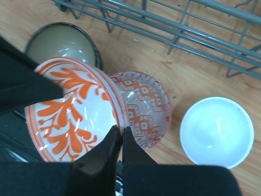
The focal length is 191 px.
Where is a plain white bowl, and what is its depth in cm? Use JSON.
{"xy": [216, 131], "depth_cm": 33.8}
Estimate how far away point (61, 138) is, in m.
0.205
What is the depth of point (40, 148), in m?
0.193
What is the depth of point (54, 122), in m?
0.204
